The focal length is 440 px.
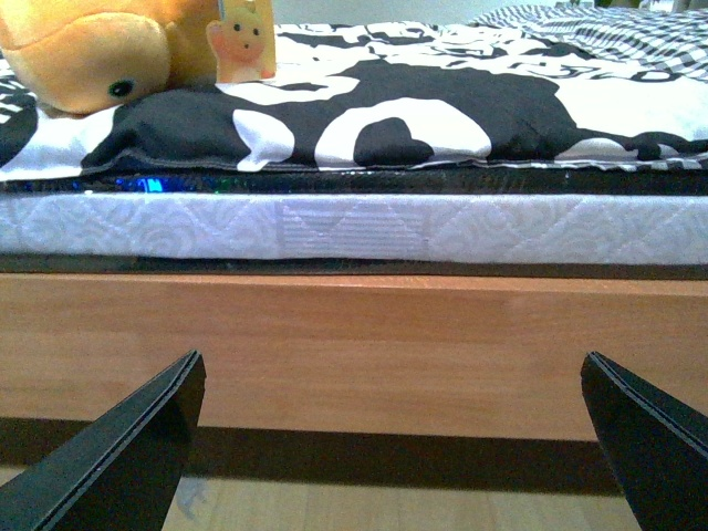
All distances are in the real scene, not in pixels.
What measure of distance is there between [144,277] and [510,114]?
28.5cm

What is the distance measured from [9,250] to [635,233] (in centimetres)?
46.2

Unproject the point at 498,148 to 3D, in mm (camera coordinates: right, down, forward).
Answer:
(93, -79, 284)

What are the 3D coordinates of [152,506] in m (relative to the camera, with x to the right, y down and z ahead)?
(-0.036, 0.042, 0.079)

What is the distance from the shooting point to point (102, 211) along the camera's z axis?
31.0cm

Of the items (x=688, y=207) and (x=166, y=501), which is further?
(x=688, y=207)

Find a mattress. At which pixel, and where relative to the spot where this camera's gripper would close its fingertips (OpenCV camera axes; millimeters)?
(464, 230), offset (69, -51, 209)

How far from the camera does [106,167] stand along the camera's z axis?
290mm

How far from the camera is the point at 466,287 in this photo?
309 millimetres

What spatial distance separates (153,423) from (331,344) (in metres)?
0.262

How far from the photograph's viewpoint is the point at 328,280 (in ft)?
1.036

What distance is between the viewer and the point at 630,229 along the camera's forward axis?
30.7 cm

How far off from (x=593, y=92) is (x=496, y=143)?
114mm

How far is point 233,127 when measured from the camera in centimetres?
30.0

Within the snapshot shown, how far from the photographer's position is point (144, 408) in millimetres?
76

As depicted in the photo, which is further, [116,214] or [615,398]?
[116,214]

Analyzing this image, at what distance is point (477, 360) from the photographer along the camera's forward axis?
33.8cm
